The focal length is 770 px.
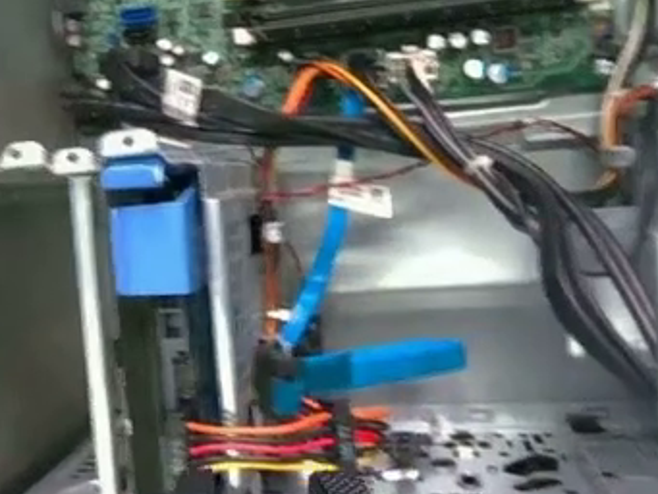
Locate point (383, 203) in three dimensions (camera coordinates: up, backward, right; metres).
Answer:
(0.018, -0.312, 0.021)

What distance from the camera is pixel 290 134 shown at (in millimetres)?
292

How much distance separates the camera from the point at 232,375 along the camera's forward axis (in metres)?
0.23

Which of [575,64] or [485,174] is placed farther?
[575,64]

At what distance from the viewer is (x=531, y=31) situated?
1.109ft

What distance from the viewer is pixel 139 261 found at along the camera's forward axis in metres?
0.22

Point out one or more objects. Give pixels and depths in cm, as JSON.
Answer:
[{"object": "disk", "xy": [166, 357], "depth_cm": 22.6}]

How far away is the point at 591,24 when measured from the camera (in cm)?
33.6

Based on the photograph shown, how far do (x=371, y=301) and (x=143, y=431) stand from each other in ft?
0.55

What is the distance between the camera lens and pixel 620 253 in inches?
10.54

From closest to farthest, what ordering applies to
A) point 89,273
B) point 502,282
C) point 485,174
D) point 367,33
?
1. point 89,273
2. point 485,174
3. point 367,33
4. point 502,282

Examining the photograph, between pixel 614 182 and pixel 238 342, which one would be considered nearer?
pixel 238 342

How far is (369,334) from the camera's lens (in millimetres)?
377

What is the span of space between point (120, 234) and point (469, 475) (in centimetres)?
17.9

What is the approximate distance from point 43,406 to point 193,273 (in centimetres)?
12.7

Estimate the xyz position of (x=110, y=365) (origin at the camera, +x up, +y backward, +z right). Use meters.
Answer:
(-0.036, -0.229, -0.067)

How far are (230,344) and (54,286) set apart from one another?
136mm

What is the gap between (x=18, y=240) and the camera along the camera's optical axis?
298 mm
